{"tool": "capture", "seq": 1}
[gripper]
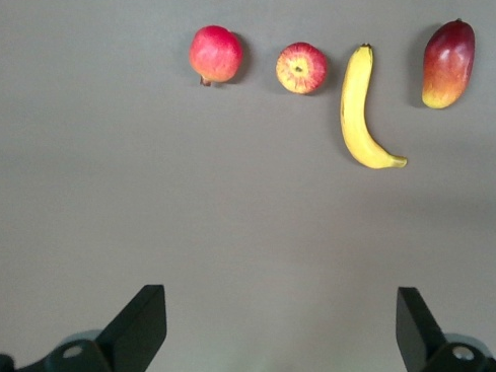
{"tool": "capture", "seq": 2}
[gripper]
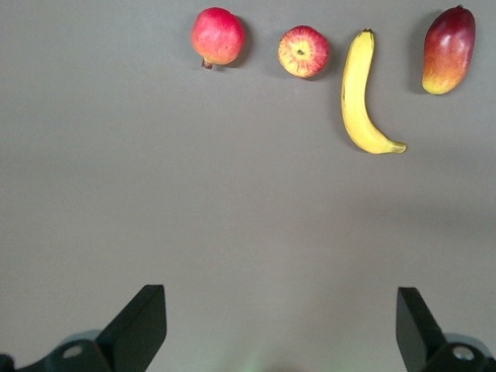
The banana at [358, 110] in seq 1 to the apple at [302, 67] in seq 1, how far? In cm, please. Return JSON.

{"value_cm": 10.4}

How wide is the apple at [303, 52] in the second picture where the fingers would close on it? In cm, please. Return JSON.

{"value_cm": 7.2}

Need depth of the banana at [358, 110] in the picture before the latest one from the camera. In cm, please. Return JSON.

{"value_cm": 57.5}

